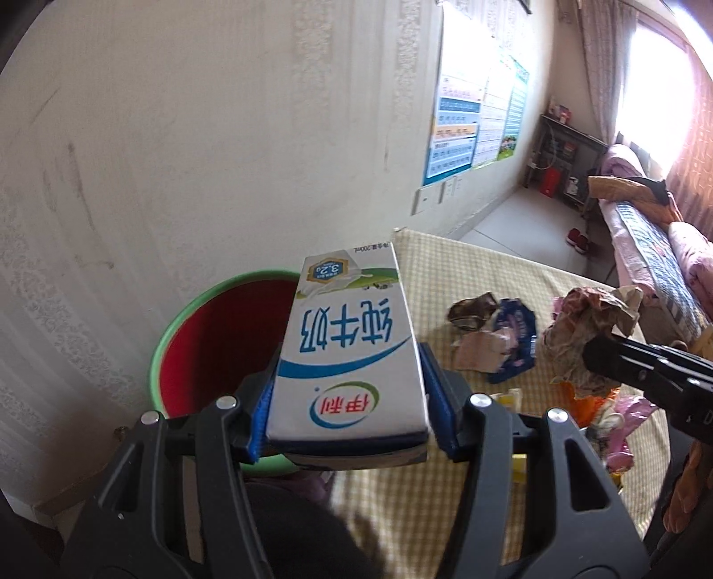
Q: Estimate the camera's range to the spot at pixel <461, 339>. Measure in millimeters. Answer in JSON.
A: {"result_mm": 278}
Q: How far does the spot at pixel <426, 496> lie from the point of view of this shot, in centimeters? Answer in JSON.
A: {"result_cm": 17.8}
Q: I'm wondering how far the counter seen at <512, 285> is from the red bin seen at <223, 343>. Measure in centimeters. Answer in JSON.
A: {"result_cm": 44.7}
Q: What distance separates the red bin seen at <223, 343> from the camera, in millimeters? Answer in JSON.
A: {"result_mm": 346}
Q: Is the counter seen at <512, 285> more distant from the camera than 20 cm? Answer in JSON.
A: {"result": true}
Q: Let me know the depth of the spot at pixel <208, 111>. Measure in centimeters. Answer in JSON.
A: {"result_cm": 27.4}
